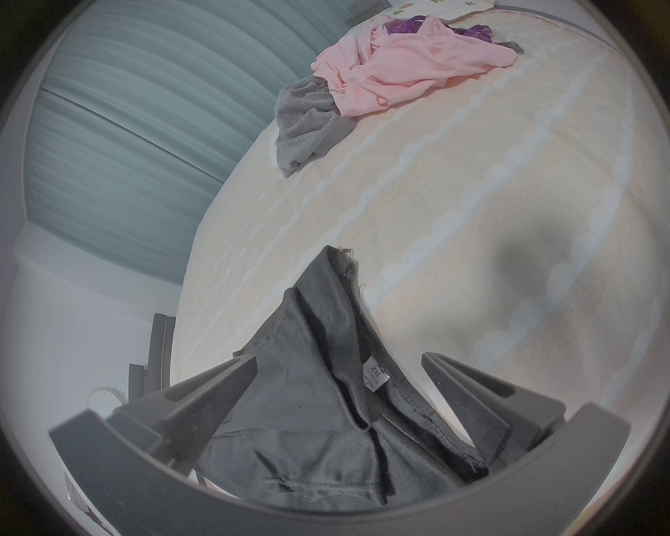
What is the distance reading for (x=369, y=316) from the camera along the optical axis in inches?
4.99

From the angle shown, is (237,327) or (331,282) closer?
(331,282)

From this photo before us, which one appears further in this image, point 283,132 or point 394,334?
point 283,132

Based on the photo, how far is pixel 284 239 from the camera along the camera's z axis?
0.230 m

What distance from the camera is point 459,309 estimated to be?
3.61 inches

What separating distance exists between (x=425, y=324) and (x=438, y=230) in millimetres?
63

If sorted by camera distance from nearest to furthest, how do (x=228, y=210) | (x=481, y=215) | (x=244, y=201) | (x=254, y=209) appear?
(x=481, y=215), (x=254, y=209), (x=244, y=201), (x=228, y=210)

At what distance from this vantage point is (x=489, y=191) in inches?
3.73

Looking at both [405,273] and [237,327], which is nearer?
[405,273]

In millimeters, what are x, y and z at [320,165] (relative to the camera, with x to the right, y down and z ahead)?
(-21, -148, 239)

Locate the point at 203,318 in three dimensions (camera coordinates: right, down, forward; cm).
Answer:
(-32.7, 12.3, 38.0)

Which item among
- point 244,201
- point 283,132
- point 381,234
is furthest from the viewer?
point 244,201

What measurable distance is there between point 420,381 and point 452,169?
0.501 feet

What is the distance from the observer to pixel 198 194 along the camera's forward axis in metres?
1.251

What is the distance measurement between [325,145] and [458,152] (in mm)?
186

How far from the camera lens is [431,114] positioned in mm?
143

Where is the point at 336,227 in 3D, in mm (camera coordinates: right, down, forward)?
(1, -40, 176)

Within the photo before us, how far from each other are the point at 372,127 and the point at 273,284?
0.782ft

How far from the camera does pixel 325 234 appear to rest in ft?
0.600

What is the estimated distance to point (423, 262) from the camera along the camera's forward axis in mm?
114

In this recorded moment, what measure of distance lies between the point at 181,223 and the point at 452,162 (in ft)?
6.677

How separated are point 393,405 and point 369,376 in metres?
0.026

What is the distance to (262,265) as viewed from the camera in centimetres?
24.7
